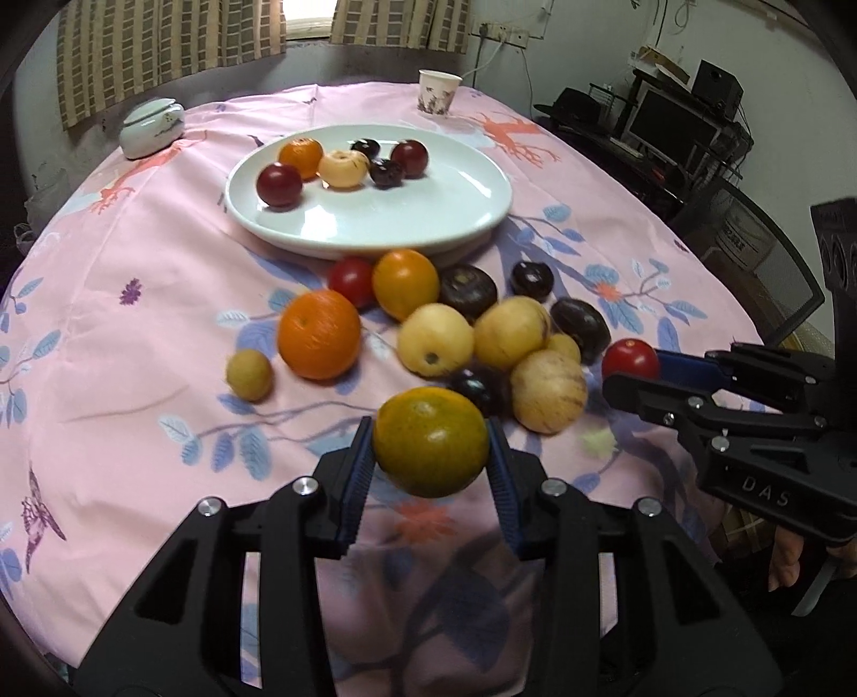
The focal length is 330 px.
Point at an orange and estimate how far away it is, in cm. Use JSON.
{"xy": [320, 325], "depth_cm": 15.0}
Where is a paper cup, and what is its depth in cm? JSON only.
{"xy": [438, 88], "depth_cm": 42.2}
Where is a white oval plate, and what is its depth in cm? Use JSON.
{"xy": [462, 194], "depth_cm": 29.5}
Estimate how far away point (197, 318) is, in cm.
17.6
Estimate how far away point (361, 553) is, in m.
0.104
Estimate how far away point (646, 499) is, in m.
0.064
